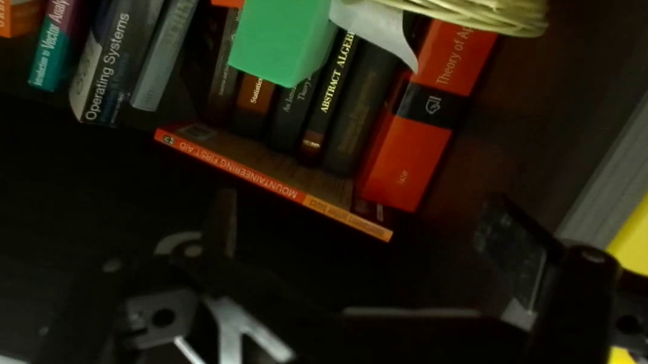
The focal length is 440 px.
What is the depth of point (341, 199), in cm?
36.8
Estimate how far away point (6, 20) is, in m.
0.333
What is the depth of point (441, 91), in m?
0.338
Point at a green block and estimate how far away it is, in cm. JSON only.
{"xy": [285, 35], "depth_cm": 22.7}
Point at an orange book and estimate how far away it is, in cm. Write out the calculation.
Location: (422, 111)
Edges: (389, 97), (453, 126)
Size in the image = sqrt((453 - 389)^2 + (126 - 97)^2) = 70 px
Actual size: about 5.5 cm
Distance from the camera = focal length * actual size / size in the image = 440 * 5.5 / 70 = 34.6 cm
